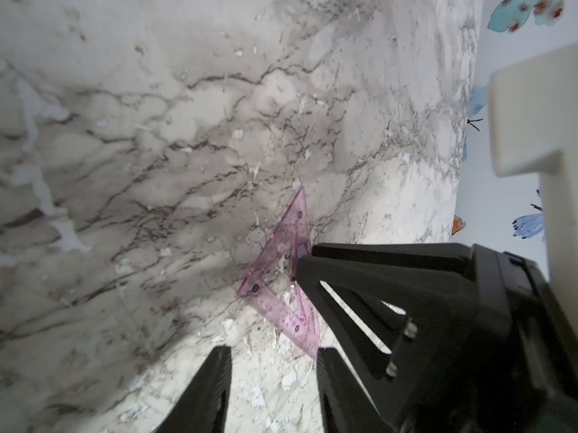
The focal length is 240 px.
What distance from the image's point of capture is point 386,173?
9.37 inches

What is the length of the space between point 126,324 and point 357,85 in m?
0.189

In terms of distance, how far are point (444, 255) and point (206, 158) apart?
120 mm

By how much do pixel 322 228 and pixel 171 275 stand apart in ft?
0.343

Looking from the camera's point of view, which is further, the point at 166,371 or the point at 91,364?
the point at 166,371

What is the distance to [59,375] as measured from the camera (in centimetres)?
7.0

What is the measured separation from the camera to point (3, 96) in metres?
0.056

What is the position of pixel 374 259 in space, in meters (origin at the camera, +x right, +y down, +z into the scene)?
(0.046, 0.022, 0.137)

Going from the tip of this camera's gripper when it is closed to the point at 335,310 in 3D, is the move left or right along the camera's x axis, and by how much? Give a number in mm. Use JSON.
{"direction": "right", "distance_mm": 30}

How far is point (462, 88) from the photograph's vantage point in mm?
423

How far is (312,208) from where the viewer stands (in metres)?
0.159

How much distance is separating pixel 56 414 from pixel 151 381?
2.9cm

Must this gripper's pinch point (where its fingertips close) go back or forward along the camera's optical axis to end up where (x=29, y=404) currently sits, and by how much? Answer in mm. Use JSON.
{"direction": "back", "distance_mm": 28}

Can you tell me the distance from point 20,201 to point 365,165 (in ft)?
0.657

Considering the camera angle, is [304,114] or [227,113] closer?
[227,113]

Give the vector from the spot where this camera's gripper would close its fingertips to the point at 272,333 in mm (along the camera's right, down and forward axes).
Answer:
(-4, 14, 51)

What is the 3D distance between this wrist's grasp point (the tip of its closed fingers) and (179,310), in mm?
43

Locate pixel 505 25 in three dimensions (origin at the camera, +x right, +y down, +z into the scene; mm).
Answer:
(387, -323, 470)

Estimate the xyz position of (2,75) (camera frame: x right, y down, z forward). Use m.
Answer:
(-0.071, -0.033, 0.056)

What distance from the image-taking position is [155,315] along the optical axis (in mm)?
91

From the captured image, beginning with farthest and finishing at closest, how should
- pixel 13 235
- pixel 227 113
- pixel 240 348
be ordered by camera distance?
pixel 240 348 → pixel 227 113 → pixel 13 235

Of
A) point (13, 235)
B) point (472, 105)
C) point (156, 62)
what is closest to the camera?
point (13, 235)

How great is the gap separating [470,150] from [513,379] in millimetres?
556

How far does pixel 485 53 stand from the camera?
0.490 m

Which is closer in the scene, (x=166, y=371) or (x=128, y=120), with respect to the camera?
(x=128, y=120)

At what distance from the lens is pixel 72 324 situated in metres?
0.071

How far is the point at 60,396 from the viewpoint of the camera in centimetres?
7.1
